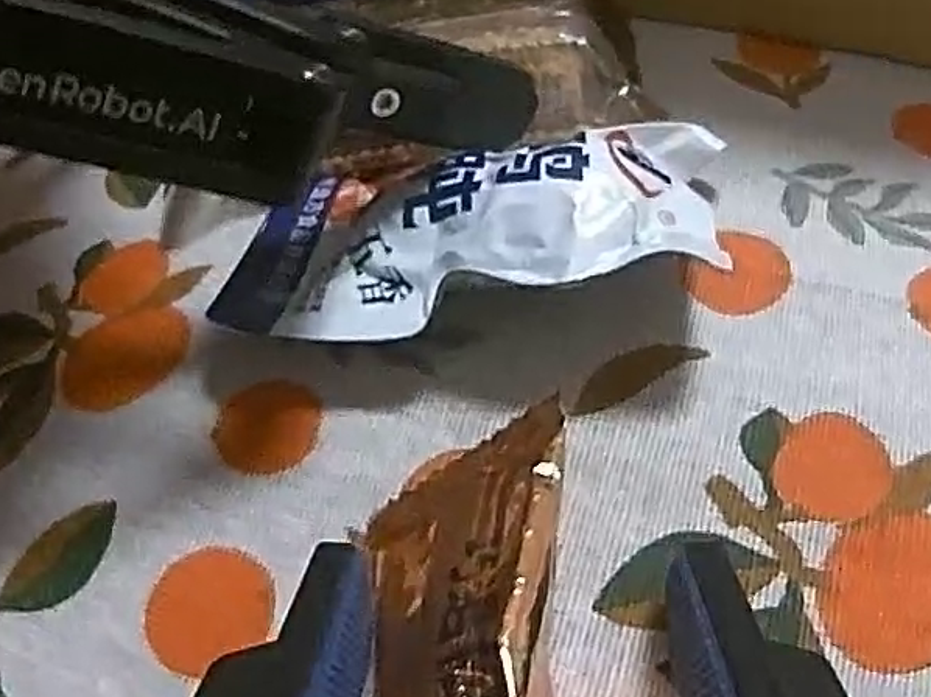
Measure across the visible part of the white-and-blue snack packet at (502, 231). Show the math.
True size ≈ 8.5 cm
Edges: (222, 284), (703, 194)
Size in pixels = √((703 - 222)² + (284 - 194)²) = 489 px
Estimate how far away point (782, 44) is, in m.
0.220
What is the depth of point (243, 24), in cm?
13.2
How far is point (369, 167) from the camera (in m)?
0.173
